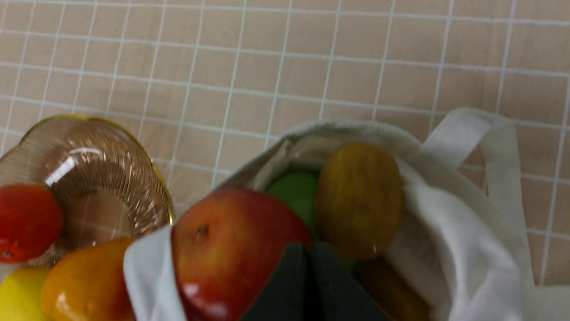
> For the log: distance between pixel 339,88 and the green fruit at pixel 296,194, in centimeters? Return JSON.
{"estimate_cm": 15.0}
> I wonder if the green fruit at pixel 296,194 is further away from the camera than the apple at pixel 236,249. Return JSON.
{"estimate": true}
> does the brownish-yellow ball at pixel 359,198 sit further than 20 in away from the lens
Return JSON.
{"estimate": false}
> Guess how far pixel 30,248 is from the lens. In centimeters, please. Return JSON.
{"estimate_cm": 39.2}
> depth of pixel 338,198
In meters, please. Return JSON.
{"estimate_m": 0.227}
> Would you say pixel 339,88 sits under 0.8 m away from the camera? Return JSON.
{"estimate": true}
